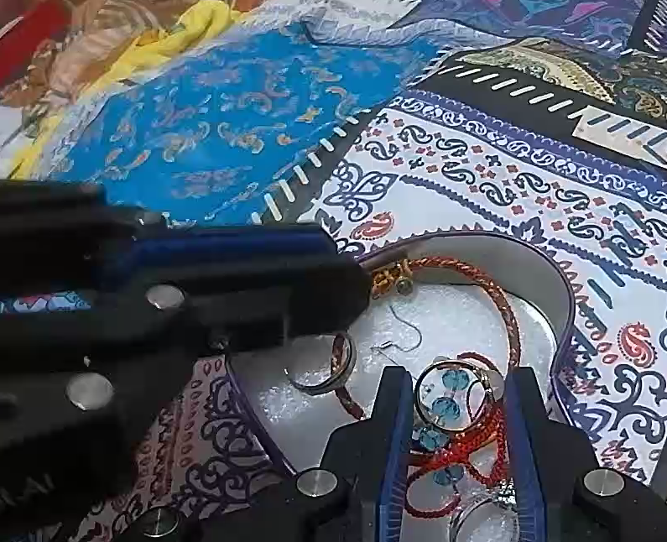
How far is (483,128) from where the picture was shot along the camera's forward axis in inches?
8.76

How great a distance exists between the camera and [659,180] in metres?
0.19

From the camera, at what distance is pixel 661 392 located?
5.56 inches

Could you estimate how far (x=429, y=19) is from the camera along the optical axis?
0.38 metres

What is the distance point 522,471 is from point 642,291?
0.385ft

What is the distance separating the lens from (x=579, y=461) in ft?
0.26

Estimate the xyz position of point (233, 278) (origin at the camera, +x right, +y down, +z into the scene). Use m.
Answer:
(-0.020, 0.001, 0.104)

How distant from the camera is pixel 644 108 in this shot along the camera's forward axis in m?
0.21

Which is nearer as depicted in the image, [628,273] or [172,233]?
[172,233]

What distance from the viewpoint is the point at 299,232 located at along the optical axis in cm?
12.6

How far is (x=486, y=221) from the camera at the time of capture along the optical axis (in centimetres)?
19.6

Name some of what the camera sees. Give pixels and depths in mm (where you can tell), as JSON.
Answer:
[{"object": "metal band", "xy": [322, 367]}, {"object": "hook earring", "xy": [391, 345], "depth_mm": 151}, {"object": "braided red-and-gold cord", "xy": [505, 309]}, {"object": "heart-shaped jewelry tray", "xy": [554, 303], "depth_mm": 137}]

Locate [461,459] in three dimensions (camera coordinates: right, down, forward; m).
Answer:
(0.031, 0.048, 0.122)

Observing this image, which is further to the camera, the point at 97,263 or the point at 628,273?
the point at 628,273

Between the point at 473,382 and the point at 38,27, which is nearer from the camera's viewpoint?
the point at 473,382

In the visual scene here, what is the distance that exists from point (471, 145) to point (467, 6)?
26.2cm

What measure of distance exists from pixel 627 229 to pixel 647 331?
0.151ft

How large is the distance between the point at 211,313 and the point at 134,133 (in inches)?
9.51
